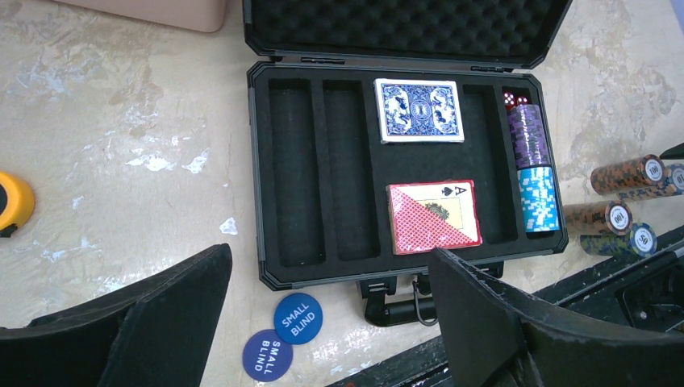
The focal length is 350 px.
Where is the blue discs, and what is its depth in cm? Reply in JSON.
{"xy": [299, 317], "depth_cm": 34.0}
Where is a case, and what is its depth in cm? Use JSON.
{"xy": [294, 161], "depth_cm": 33.2}
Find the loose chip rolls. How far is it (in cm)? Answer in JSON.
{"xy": [625, 172], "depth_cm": 42.4}
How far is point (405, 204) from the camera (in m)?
0.326
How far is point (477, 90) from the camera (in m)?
0.393
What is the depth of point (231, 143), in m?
0.353
